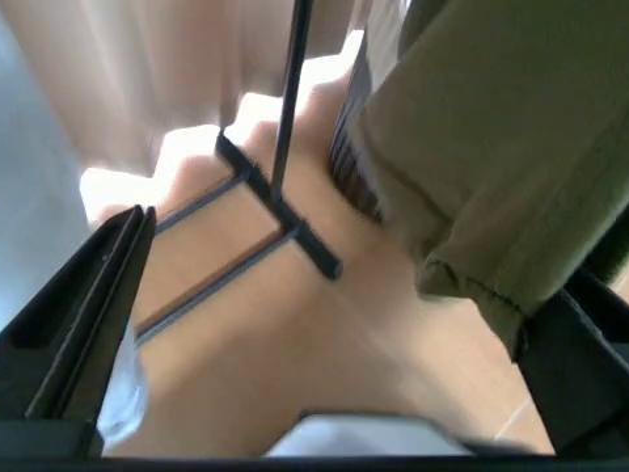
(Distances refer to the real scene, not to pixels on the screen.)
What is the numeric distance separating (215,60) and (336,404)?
2.059 ft

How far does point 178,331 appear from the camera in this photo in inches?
29.44

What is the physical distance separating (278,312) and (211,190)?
0.29 meters

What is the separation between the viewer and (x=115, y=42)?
0.56 m

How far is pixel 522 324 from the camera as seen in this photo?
0.12 metres

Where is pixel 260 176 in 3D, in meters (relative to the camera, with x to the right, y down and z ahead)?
(-0.115, -0.125, 0.878)

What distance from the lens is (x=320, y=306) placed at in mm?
823

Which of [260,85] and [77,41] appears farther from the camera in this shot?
[260,85]

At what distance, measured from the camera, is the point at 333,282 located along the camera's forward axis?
847 millimetres

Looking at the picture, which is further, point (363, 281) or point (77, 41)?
point (363, 281)

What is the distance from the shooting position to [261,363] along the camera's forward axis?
2.479ft

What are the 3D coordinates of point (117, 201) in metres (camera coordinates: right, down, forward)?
(-0.394, -0.070, 0.817)

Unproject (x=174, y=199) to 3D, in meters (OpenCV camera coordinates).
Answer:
(-0.287, -0.075, 0.851)

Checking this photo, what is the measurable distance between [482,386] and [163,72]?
787 mm

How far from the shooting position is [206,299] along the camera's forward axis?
2.565 feet

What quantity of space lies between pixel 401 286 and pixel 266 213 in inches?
12.19

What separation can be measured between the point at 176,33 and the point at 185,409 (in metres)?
0.60

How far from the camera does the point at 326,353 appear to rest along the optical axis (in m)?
0.79

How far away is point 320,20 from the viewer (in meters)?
0.85

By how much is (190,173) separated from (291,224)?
239 mm
